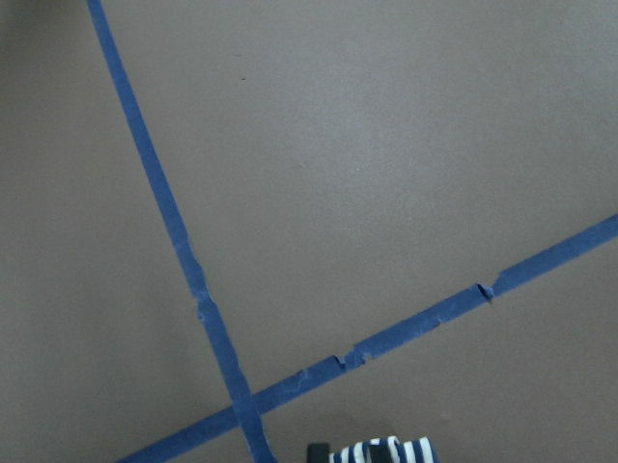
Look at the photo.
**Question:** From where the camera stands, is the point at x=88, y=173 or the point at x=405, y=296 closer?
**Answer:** the point at x=405, y=296

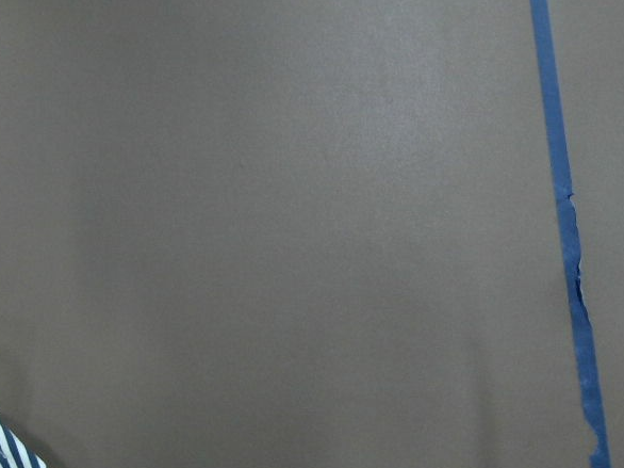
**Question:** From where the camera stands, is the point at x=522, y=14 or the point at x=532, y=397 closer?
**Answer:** the point at x=532, y=397

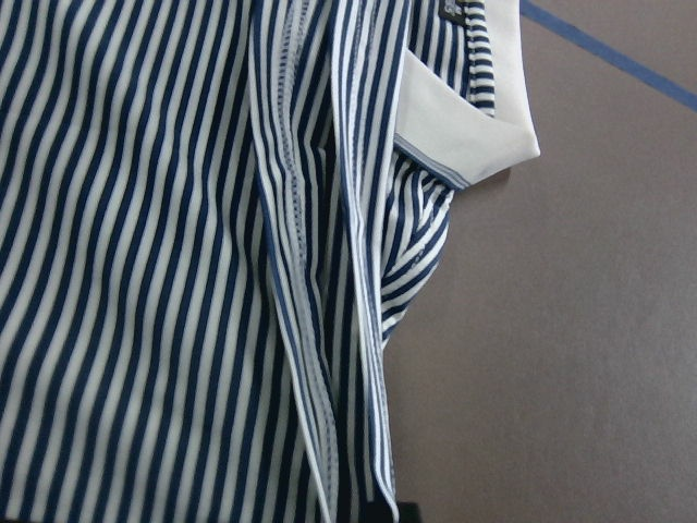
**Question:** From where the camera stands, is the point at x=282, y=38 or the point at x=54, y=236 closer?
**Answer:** the point at x=54, y=236

